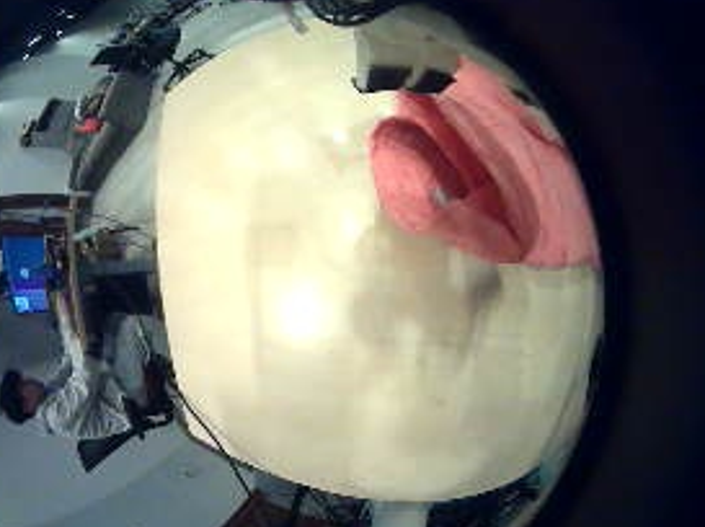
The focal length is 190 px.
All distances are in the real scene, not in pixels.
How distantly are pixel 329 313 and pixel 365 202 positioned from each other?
10.7 centimetres

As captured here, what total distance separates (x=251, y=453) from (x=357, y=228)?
348 millimetres

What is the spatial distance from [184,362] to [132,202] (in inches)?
94.54

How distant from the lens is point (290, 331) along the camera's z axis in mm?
185

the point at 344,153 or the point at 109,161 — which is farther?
the point at 109,161

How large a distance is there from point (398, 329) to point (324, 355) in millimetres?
76

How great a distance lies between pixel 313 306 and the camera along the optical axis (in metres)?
0.184

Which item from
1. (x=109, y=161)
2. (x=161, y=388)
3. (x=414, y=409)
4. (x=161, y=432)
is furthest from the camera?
(x=109, y=161)

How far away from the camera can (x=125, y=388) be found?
0.316 m

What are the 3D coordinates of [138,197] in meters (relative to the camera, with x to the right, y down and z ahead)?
(-2.053, -0.887, 1.162)

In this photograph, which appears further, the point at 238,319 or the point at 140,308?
the point at 140,308

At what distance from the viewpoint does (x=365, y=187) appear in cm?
18.5

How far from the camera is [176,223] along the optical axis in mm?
205

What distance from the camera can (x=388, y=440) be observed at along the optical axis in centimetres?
17.2

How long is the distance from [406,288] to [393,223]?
0.055m

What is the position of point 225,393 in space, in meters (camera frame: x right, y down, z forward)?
(-0.161, 0.184, 0.188)

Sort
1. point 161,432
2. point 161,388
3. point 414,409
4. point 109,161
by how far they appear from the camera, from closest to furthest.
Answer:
point 414,409
point 161,388
point 161,432
point 109,161

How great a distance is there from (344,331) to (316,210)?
0.387ft

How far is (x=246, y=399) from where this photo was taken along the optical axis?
185 mm

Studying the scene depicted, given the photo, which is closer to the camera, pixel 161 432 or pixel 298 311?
pixel 298 311

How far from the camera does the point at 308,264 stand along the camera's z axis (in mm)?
186

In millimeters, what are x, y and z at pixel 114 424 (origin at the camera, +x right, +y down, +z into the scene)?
(-985, 737, 188)

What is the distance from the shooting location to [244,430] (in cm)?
18.4
